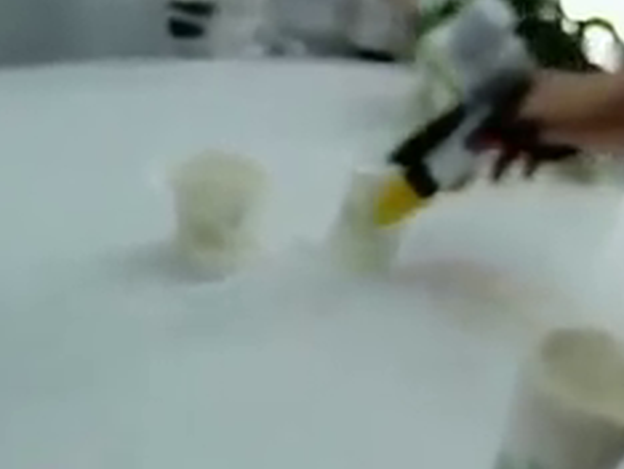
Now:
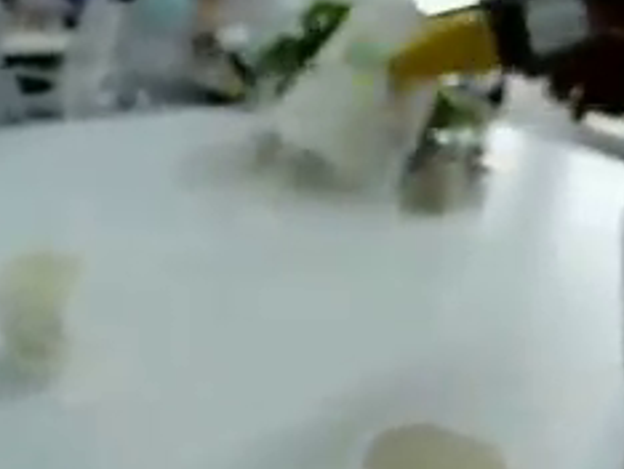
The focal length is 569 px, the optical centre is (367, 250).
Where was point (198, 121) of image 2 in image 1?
[360, 71]
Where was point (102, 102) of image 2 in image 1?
[254, 51]
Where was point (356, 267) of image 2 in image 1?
[510, 217]
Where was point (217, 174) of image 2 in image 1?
[378, 121]
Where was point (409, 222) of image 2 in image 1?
[560, 186]
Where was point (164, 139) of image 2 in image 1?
[324, 86]
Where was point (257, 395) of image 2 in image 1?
[417, 310]
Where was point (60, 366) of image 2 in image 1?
[229, 261]
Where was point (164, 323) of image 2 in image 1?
[330, 239]
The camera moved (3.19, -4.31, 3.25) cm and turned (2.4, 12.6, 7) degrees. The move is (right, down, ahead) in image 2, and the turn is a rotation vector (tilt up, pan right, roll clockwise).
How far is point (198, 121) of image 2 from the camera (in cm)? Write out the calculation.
In image 1: (360, 71)
Lens distortion: too large to triangulate
Estimated depth ≈ 127.6 cm
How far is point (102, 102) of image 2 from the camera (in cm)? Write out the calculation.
In image 1: (254, 51)
Lens distortion: too large to triangulate
Estimated depth ≈ 223.9 cm
